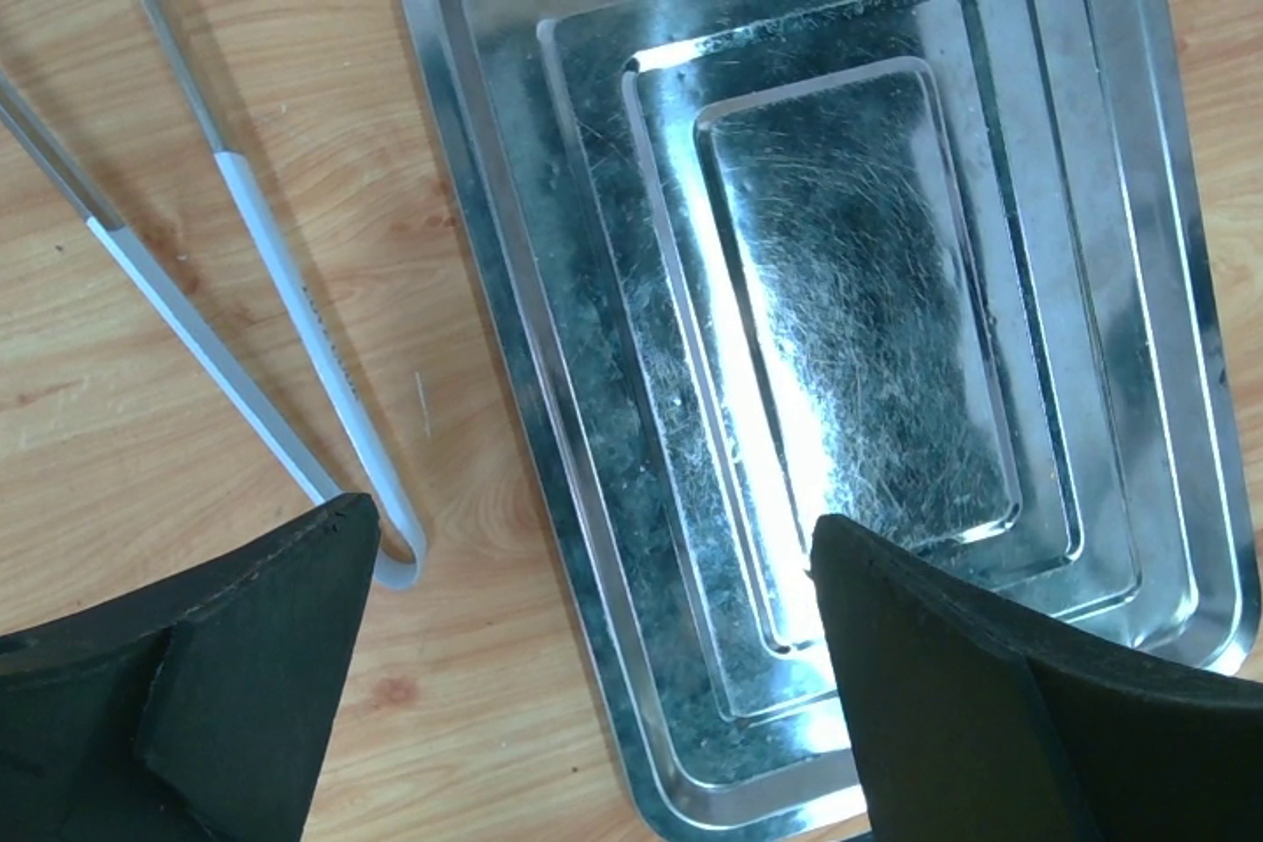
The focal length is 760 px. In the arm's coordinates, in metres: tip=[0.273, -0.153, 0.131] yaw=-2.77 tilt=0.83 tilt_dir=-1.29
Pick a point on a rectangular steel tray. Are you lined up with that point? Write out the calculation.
Rectangular steel tray: pixel (832, 218)
Spot straight below the gripper: (561, 465)
Offset right in the image ≈ 0.095 m
Offset up in the image ≈ 0.090 m
Image right, in the arm's axes = (cos(yaw), sin(yaw)) = (cos(-2.77), sin(-2.77)) = (-0.932, -0.363)
Image up, in the arm's axes = (-sin(yaw), cos(yaw)) = (0.363, -0.932)
Move = offset right × image right + offset up × image up = 0.095 × (-0.932, -0.363) + 0.090 × (0.363, -0.932) = (-0.056, -0.118) m
Target = tip + move = (0.273, -0.153) + (-0.056, -0.118) = (0.217, -0.271) m
Distance to move = √((-0.056)² + (-0.118)²) = 0.131 m
Lined up (within 0.02 m)? 0.131 ≥ 0.02, so no
